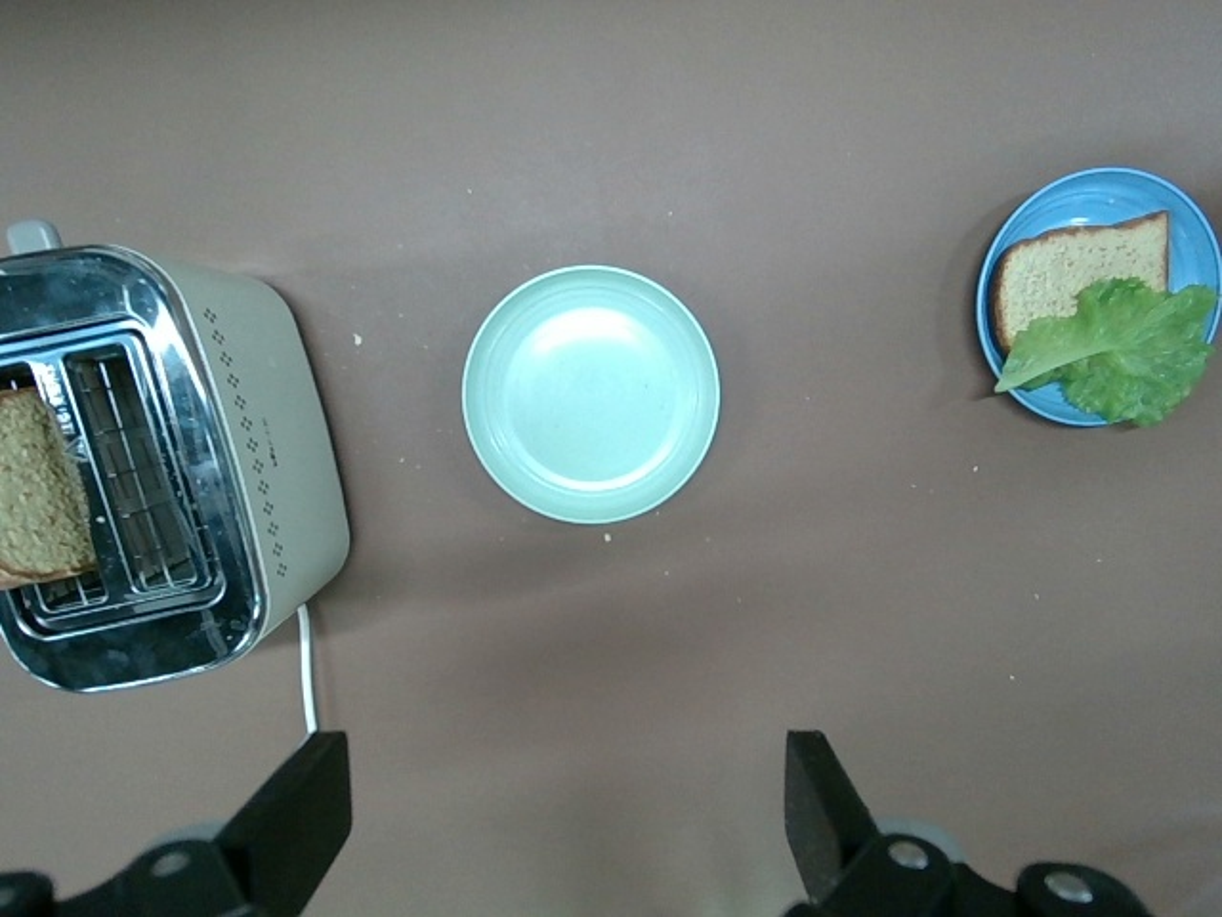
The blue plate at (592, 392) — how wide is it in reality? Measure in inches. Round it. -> approx. 8 inches
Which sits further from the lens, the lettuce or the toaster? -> the lettuce
